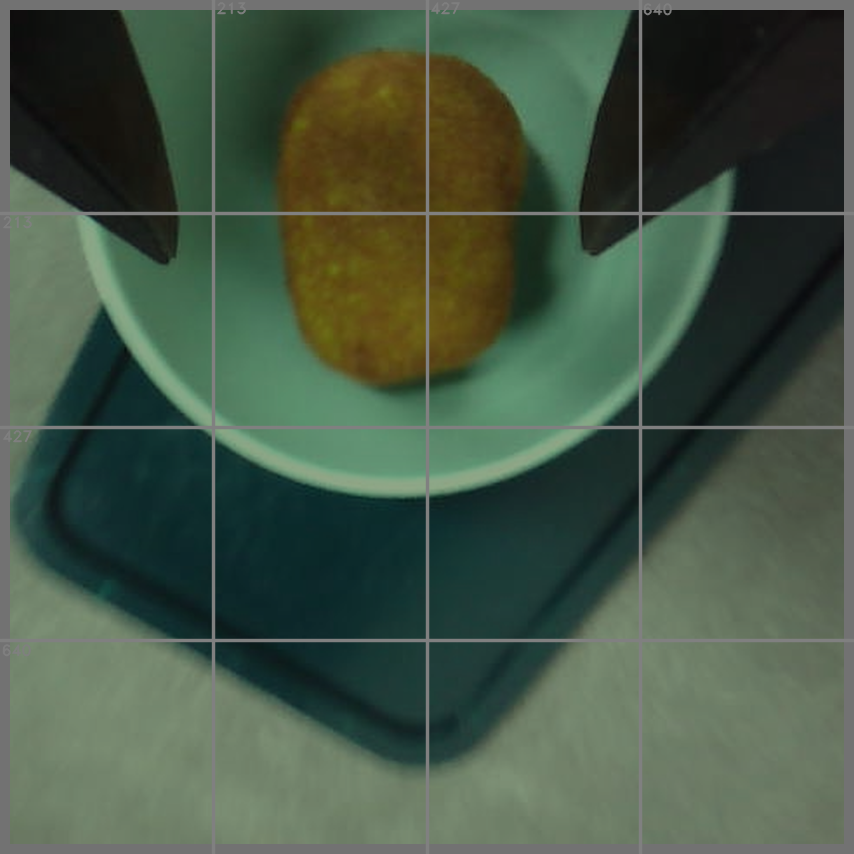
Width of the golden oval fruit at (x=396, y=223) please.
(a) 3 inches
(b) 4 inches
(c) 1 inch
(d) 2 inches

(d)

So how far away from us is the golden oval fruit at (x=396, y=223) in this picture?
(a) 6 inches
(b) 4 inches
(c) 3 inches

(a)

